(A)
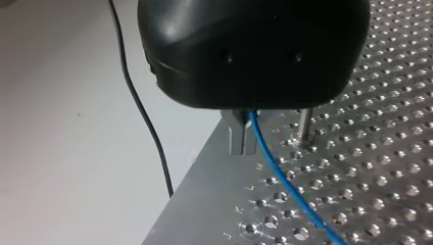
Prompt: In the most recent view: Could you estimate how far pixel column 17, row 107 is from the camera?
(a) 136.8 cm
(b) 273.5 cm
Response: a

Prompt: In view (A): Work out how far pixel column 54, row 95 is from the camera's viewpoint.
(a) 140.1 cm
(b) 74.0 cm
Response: a

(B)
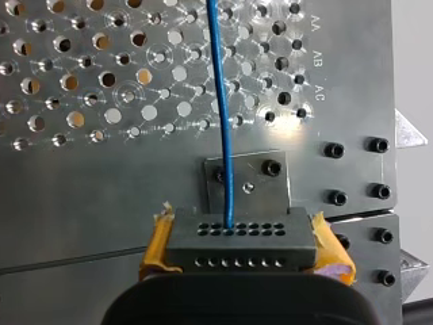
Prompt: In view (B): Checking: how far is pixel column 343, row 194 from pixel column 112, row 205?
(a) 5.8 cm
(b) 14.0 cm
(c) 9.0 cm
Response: b

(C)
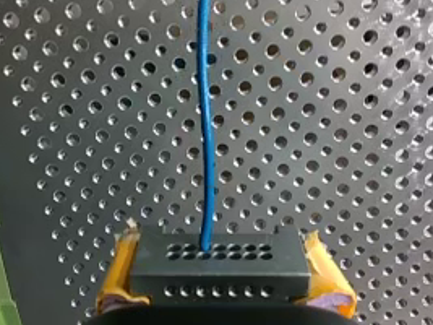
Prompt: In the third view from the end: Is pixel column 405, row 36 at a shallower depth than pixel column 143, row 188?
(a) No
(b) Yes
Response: b

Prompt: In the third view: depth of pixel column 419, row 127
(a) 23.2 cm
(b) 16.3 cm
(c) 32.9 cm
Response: c

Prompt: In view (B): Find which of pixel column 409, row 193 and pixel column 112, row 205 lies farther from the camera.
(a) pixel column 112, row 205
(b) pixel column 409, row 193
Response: b

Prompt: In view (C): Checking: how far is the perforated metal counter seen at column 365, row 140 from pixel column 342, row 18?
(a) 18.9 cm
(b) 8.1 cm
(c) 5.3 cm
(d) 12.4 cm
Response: b

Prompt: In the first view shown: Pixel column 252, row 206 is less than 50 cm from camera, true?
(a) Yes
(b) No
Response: a

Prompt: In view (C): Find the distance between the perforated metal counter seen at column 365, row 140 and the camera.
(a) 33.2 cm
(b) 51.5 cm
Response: a

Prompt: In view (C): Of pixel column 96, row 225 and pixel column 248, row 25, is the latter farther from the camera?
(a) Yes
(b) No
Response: b

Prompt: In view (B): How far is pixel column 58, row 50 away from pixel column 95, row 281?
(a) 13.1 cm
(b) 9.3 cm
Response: a

